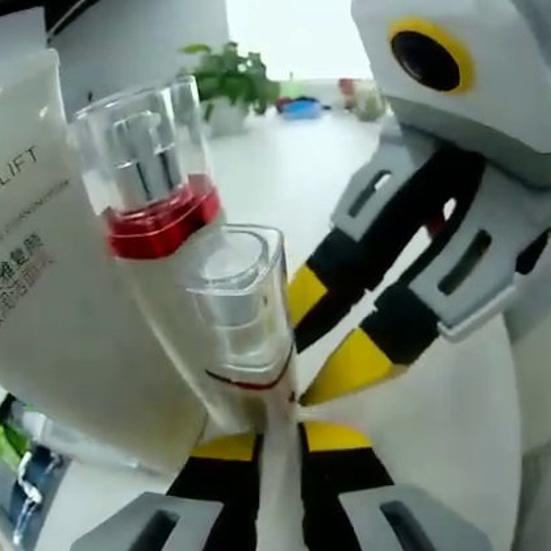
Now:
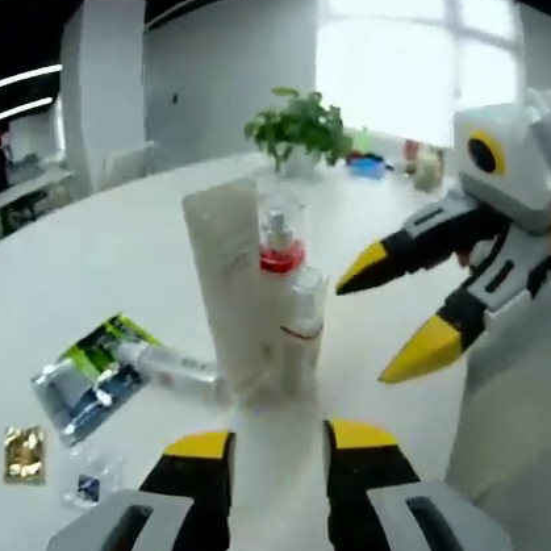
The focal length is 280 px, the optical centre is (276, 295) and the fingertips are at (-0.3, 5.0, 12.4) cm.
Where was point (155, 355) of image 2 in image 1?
[55, 430]
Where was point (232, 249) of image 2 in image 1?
out of view
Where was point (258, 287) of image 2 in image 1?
[106, 295]
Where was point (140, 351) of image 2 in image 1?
[41, 427]
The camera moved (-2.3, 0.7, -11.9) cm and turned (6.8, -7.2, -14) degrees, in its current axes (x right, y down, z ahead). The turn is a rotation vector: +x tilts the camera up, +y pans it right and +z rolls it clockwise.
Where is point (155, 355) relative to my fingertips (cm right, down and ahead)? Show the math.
Same point in image 1: (55, 430)
Lens distortion: too large to triangulate
Depth by eye ≈ 24.6 cm
Right of the camera ≈ -11.5 cm
Down from the camera ≈ 5.7 cm
Offset = (right, down, depth) − fingertips = (-11.5, 5.7, 24.6) − (-0.3, 5.0, 12.4) = (-11.2, 0.7, 12.2) cm
Between the fingers? no
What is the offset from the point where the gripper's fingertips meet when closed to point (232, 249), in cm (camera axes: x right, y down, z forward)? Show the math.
Same point in image 1: out of view, so can't triangulate
Depth by eye ≈ 15.8 cm
Right of the camera = (x − centre x) × depth / focal length = (232 − 276) × 15.8 / 280 = -2.5 cm
Down from the camera = (y − centre y) × depth / focal length = (249 − 295) × 15.8 / 280 = -2.6 cm
Offset = (right, down, depth) − fingertips = (-2.5, -2.6, 15.8) − (-0.3, 5.0, 12.4) = (-2.2, -7.6, 3.4) cm
Between the fingers? no
